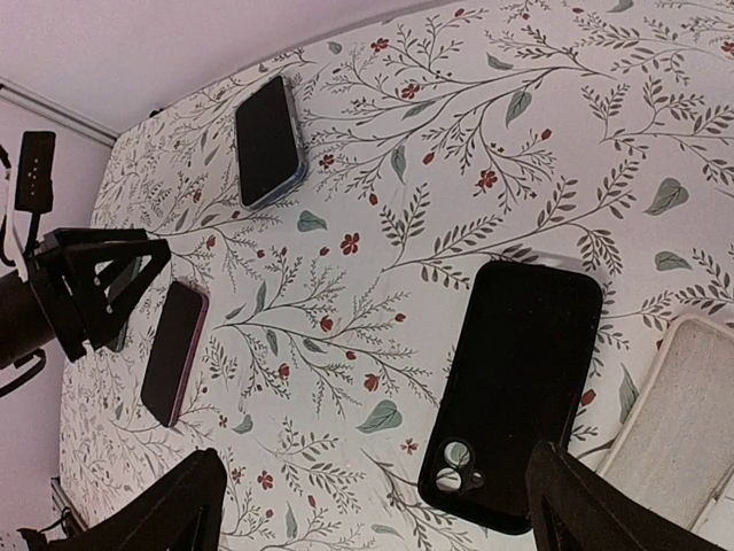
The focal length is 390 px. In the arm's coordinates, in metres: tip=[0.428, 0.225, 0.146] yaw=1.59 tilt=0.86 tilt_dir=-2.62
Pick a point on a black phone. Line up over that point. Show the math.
Black phone: pixel (516, 396)
Going straight down, the gripper lands at: (489, 421)
Gap right in the image ~ 0.016 m
Gap up in the image ~ 0.014 m
Image right, in the arm's axes = (cos(yaw), sin(yaw)) = (cos(1.59), sin(1.59)) = (-0.019, 1.000)
Image up, in the arm's axes = (-sin(yaw), cos(yaw)) = (-1.000, -0.019)
Move = gap right * image right + gap up * image up = 0.016 * (-0.019, 1.000) + 0.014 * (-1.000, -0.019) = (-0.014, 0.016) m
Target = tip + move = (0.428, 0.225) + (-0.014, 0.016) = (0.414, 0.241) m
Length of the move = sqrt((-0.014)**2 + 0.016**2) = 0.021 m
Already lined up (within 0.02 m)? 0.021 >= 0.02, so no
